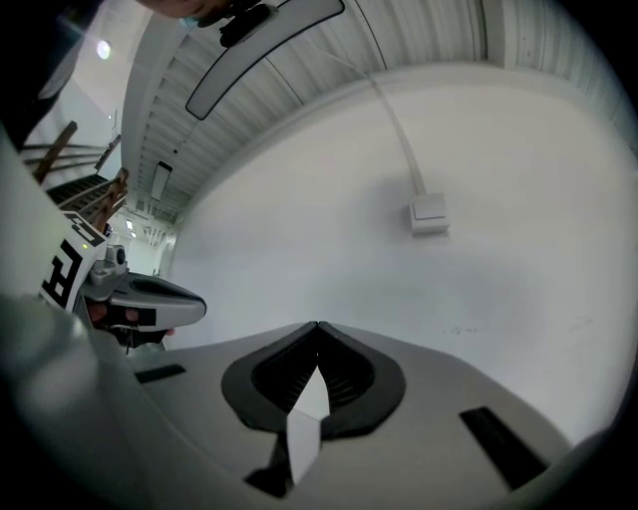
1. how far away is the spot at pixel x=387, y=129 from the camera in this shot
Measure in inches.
It's 18.2 inches away.
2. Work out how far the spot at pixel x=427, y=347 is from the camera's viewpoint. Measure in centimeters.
Roughly 25.1 centimeters.
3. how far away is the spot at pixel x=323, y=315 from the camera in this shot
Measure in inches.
15.5 inches from the camera.
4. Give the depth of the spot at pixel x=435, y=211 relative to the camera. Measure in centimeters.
Somewhere near 27.6 centimeters.
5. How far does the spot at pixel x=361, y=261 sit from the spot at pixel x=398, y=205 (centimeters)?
Around 18.3 centimeters, point to point.
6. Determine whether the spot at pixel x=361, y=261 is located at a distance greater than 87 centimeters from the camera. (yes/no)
no
